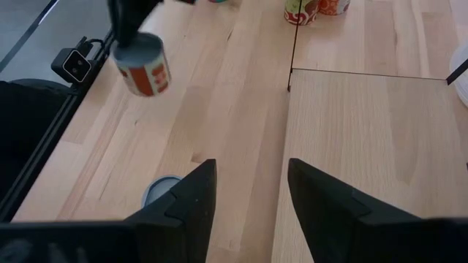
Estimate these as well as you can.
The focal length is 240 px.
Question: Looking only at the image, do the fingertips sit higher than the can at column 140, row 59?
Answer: no

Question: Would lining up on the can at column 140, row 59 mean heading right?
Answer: no

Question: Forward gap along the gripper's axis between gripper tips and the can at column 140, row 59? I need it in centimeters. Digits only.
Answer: 18.8

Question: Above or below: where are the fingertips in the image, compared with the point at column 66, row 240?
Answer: above

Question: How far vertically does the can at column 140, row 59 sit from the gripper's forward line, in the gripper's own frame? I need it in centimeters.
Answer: up by 3.8

